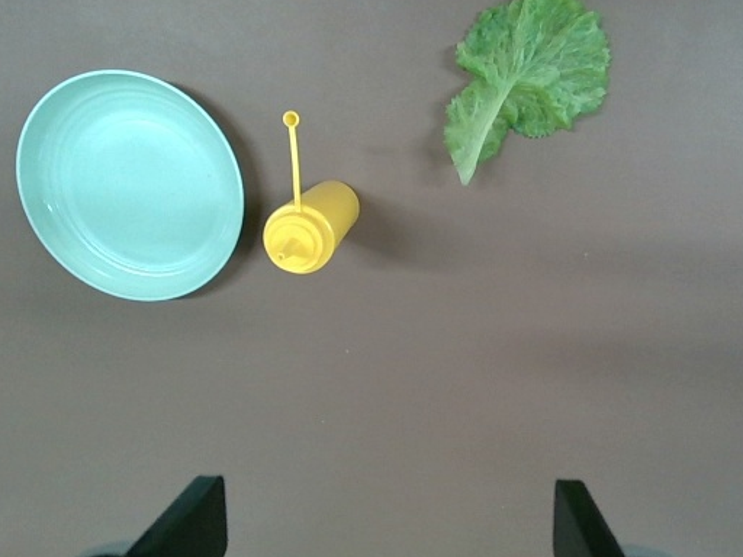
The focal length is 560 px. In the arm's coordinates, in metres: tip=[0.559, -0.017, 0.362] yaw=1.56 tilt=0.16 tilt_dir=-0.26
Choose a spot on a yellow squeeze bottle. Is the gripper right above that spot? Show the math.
Yellow squeeze bottle: at (311, 227)
Where the gripper would land: (430, 247)
Error right in the picture ≈ -0.072 m
Error up in the picture ≈ 0.043 m
Picture right, in the arm's axes = (cos(yaw), sin(yaw)) = (cos(1.56), sin(1.56)) = (0.011, 1.000)
Picture up, in the arm's axes = (-sin(yaw), cos(yaw)) = (-1.000, 0.011)
Move = error right × picture right + error up × picture up = -0.072 × (0.011, 1.000) + 0.043 × (-1.000, 0.011) = (-0.044, -0.072) m
New position = tip + move = (0.559, -0.017) + (-0.044, -0.072) = (0.515, -0.089) m
Distance to move = √((-0.044)² + (-0.072)²) = 0.084 m
Lined up (within 0.02 m)? 0.084 ≥ 0.02, so no
